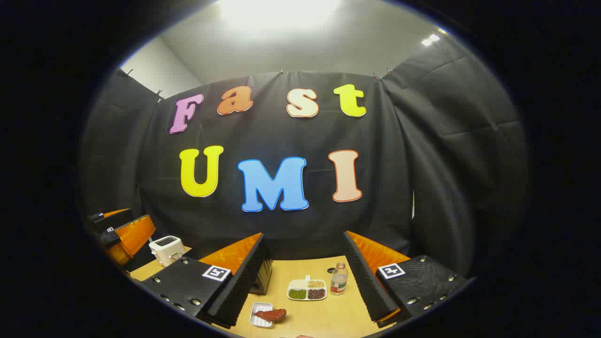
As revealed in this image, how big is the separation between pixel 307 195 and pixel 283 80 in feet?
2.808

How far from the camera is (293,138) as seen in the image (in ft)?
2.574

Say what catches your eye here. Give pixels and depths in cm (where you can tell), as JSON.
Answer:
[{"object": "small bottle", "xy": [339, 279], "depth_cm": 38.4}, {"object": "oven", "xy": [264, 278]}, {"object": "white toaster", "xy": [165, 249]}]

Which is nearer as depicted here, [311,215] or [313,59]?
[311,215]

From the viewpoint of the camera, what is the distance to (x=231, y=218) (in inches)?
28.26

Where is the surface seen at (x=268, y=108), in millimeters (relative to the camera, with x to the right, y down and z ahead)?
(-192, -425, 794)

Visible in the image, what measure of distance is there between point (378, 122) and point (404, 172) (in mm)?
382

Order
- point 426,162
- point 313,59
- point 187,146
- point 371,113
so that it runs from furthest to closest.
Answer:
point 313,59
point 371,113
point 187,146
point 426,162

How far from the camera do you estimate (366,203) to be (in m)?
0.767

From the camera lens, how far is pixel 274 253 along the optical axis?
28.00 inches

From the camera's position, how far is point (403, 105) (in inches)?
27.40

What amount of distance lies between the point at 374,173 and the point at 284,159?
509 millimetres

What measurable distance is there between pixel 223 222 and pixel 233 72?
6.735 ft

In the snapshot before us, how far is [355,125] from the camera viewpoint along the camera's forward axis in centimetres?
82.2

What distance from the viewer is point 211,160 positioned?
0.728 m

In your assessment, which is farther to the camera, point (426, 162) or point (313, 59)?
point (313, 59)

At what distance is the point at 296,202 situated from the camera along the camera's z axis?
29.60 inches

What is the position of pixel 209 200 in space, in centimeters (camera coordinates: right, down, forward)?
(-51.1, 17.8, 71.3)
